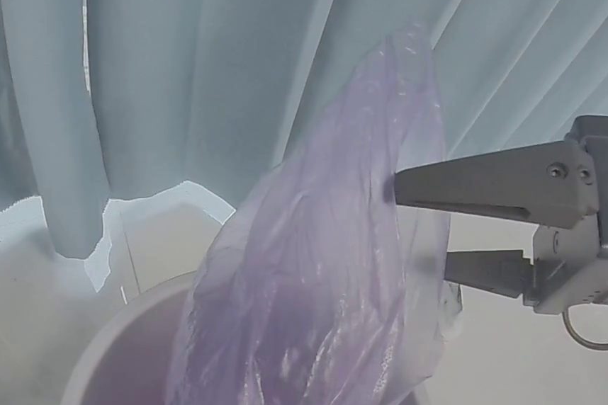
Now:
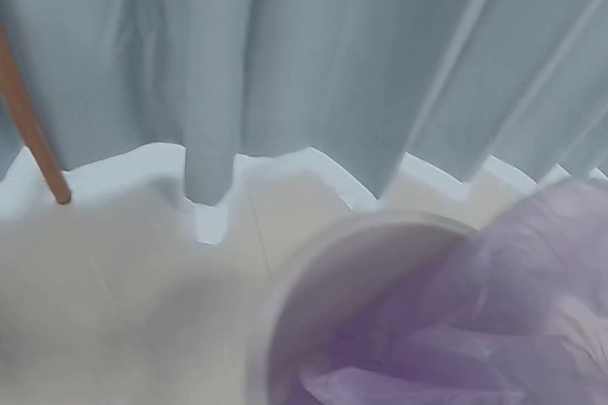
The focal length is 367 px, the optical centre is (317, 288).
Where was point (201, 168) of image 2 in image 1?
[57, 224]
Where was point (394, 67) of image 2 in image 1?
[244, 96]
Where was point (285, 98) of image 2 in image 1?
[142, 139]
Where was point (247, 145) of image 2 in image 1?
[116, 189]
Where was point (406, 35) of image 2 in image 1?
[250, 63]
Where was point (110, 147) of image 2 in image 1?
out of view
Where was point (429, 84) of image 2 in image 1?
[278, 110]
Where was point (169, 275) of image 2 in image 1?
[50, 330]
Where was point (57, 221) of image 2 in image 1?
out of view
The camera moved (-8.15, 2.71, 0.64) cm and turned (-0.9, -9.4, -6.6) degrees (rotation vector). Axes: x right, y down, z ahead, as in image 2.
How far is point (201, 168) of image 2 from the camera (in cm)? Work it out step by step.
Same point in image 1: (57, 224)
Lens distortion: too large to triangulate
Depth ~ 37.6 cm
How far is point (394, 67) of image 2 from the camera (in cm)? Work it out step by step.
Same point in image 1: (244, 96)
Lens distortion: too large to triangulate
Depth ~ 38.0 cm
